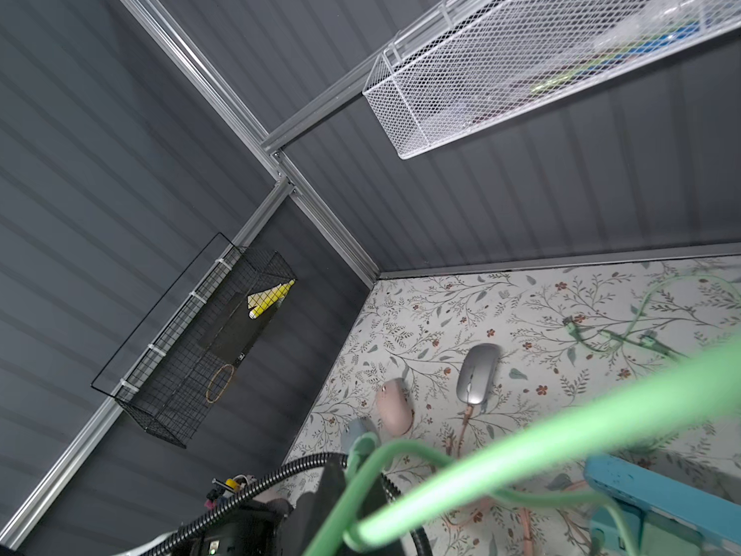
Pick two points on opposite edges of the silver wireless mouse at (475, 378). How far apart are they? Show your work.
Real size ≈ 11.0 cm
Edges: (468, 404), (485, 343)
Size in pixels = √((485 - 468)² + (404 - 343)²) = 63 px
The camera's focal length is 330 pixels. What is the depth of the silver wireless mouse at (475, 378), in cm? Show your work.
Distance = focal length × real size / size in pixels = 330 × 11.0 / 63 = 57.6 cm
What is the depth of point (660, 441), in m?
0.403
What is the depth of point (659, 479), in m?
0.345
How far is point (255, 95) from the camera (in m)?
0.713
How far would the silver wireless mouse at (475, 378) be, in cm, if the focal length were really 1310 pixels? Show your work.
Distance = focal length × real size / size in pixels = 1310 × 11.0 / 63 = 228.7 cm
